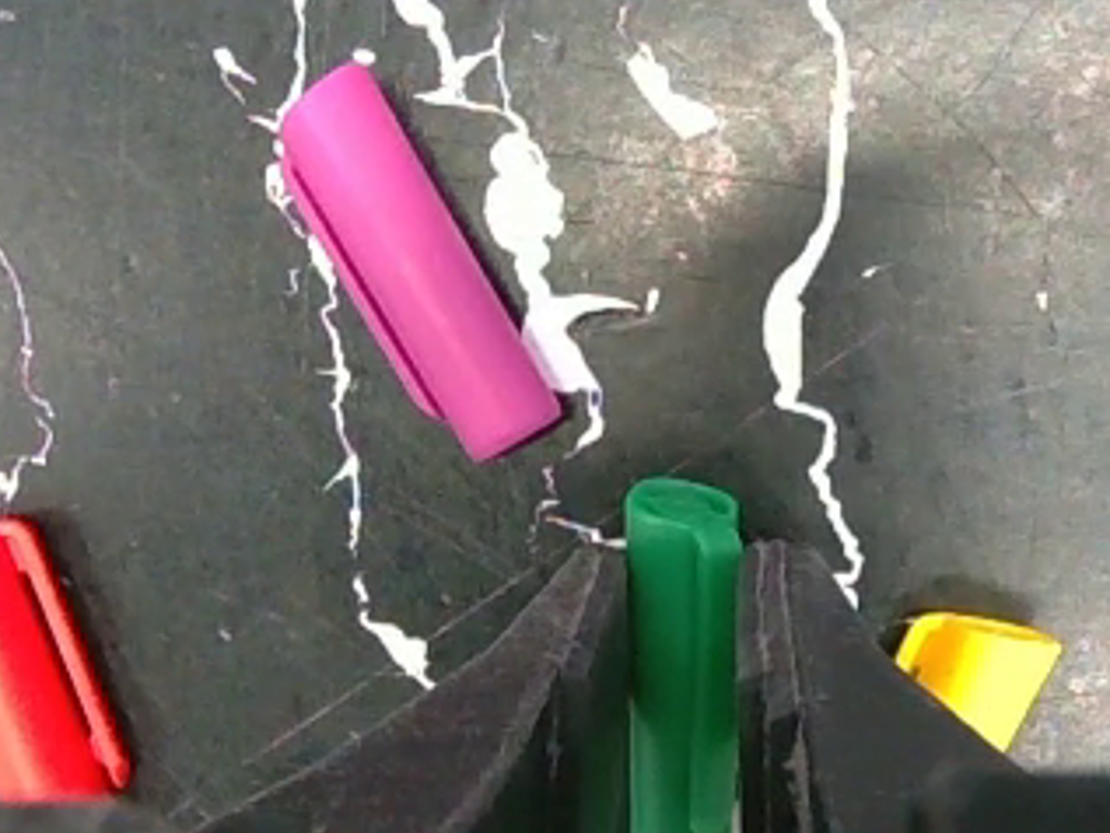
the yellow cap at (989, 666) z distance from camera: 0.142 meters.
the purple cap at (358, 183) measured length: 0.041 meters.
